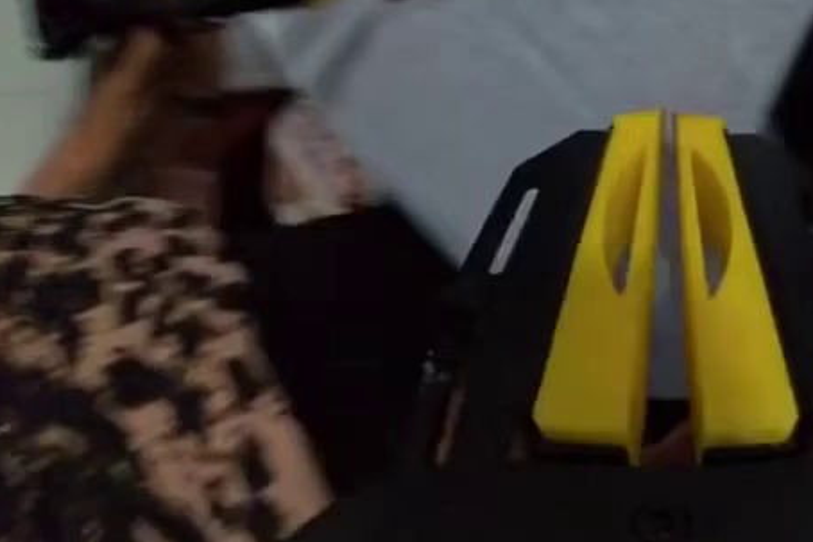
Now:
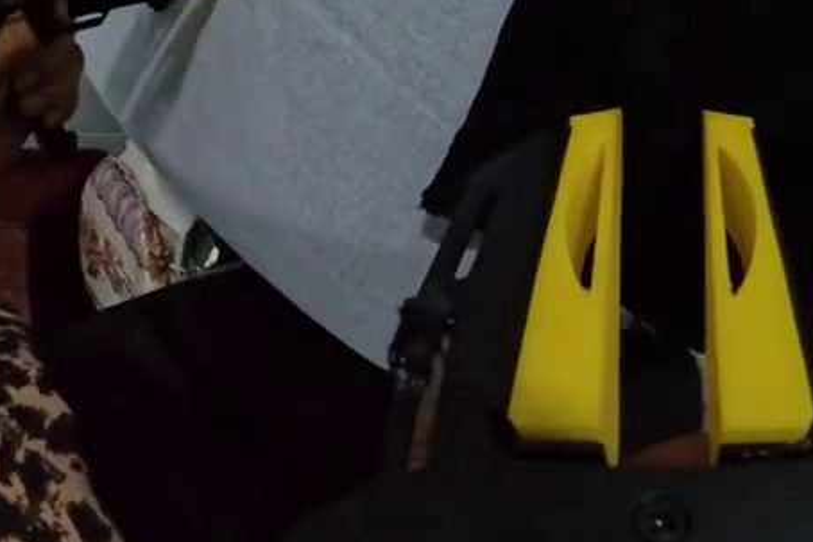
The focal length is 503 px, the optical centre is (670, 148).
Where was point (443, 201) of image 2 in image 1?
hidden
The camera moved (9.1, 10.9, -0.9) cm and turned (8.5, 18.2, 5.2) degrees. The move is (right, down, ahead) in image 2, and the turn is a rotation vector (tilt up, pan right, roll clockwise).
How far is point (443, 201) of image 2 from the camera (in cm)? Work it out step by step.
Match in image 1: hidden, so can't triangulate
Estimated depth ≈ 28.8 cm
